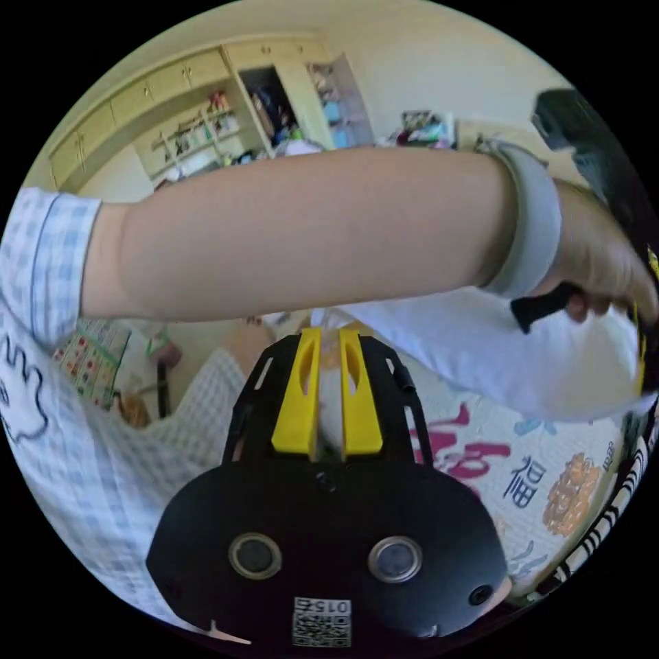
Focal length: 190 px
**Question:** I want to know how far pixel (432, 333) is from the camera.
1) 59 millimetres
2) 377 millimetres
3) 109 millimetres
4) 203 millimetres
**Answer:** 2

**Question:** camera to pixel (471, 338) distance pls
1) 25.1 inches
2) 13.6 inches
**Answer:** 2

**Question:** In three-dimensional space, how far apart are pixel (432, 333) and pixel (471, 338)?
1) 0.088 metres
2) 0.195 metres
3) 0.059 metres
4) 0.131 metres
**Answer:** 1

